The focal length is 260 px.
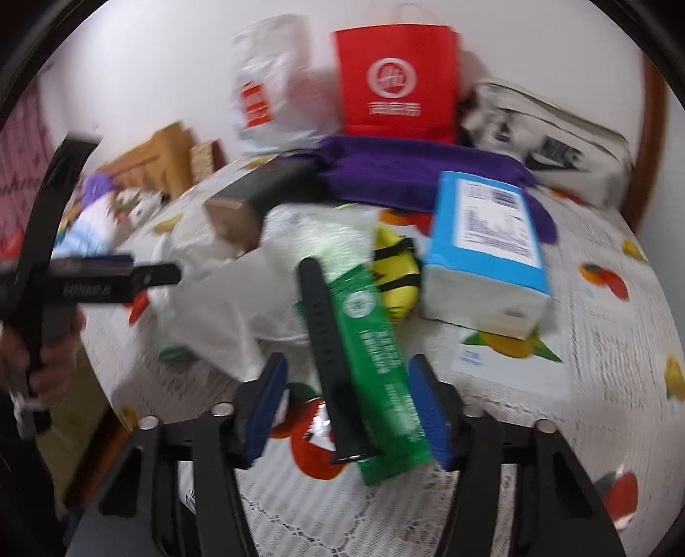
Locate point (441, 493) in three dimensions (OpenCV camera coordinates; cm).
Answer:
(5.3, 11.5, 11.1)

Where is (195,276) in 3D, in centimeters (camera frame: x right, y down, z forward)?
(-14.2, -1.4, 21.6)

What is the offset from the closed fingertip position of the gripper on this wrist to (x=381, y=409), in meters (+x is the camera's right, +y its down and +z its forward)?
(0.018, 0.029, 0.007)

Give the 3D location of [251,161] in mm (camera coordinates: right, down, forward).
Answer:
(-220, -293, 518)

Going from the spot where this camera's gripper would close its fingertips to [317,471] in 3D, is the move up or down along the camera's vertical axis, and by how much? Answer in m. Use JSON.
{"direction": "down", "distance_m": 0.068}

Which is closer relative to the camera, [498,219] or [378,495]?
[378,495]

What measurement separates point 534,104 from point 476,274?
0.419m

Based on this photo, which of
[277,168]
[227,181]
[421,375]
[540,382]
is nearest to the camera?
[421,375]

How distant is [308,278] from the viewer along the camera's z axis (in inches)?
6.98

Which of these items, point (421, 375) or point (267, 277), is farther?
point (267, 277)

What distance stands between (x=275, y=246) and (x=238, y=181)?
145mm

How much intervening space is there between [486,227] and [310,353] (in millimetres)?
160

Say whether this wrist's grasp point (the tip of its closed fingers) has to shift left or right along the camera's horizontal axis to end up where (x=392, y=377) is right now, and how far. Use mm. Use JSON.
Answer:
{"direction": "right", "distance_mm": 24}

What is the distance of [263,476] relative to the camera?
12.4 cm

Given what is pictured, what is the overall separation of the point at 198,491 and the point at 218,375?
0.489 ft

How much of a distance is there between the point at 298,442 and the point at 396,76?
0.544 meters

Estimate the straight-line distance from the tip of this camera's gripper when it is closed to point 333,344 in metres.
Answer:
0.028

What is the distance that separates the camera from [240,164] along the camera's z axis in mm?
518

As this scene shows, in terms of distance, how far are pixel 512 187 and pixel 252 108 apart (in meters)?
0.512

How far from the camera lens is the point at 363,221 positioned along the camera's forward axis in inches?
7.14

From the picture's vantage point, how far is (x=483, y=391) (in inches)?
5.82

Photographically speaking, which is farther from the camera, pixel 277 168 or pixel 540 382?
pixel 277 168

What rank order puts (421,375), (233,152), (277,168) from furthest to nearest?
1. (233,152)
2. (277,168)
3. (421,375)

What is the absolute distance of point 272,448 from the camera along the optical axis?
5.39 inches

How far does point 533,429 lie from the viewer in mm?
61

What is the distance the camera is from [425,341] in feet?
0.591

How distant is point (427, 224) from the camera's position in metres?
0.279
